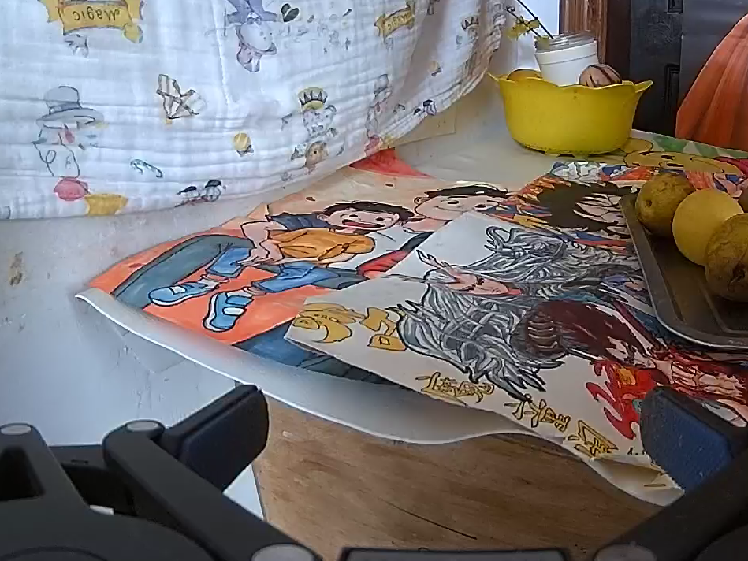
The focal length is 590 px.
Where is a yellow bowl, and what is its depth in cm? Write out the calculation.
Pixel: (552, 120)
Edge pixels: (505, 112), (632, 119)
Span in pixels = √((632 − 505)² + (119 − 112)²) = 127 px
Real span ≈ 16.5 cm
Depth = focal length × real span ÷ span in pixels = 590 × 16.5 ÷ 127 = 76.7 cm
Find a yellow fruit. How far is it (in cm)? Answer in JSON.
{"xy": [705, 209], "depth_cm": 37.8}
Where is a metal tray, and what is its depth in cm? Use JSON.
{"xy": [740, 319], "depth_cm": 31.3}
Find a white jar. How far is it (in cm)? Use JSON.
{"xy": [565, 56], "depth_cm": 69.3}
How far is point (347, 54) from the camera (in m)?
0.472
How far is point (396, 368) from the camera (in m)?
0.232
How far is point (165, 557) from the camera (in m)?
0.056
